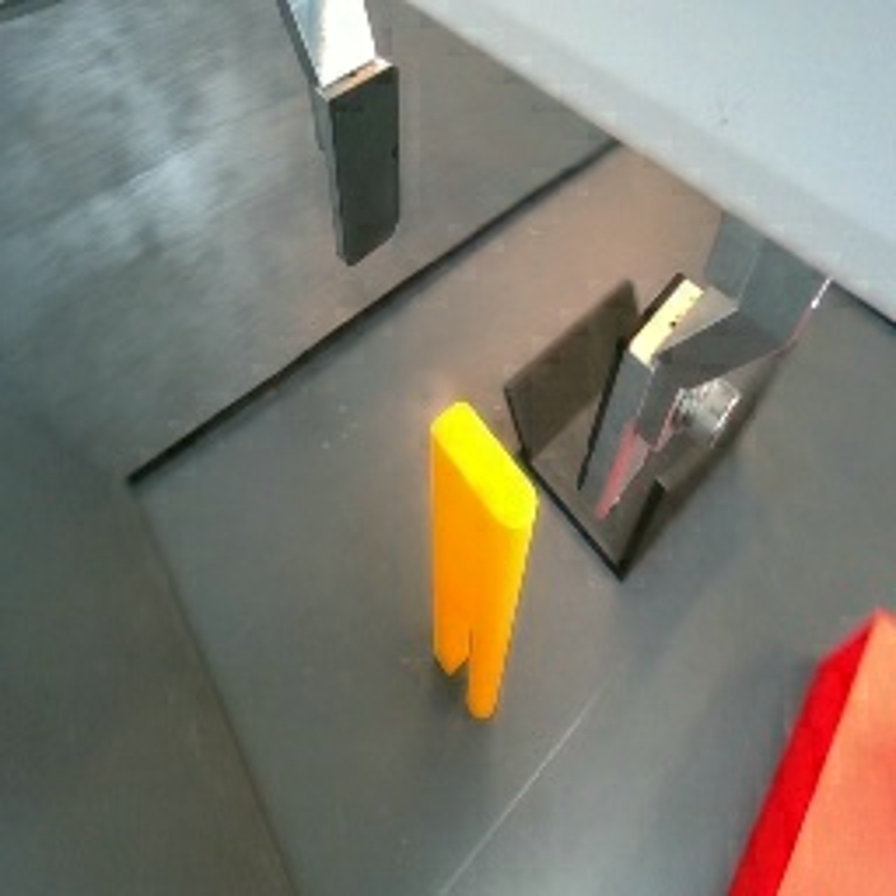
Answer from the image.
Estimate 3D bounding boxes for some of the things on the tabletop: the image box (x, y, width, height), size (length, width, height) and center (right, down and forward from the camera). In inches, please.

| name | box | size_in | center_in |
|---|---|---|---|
| yellow plastic block | [430, 402, 109, 316] | [1.6, 0.6, 6.0] | [0.4, 2.0, 9.1] |

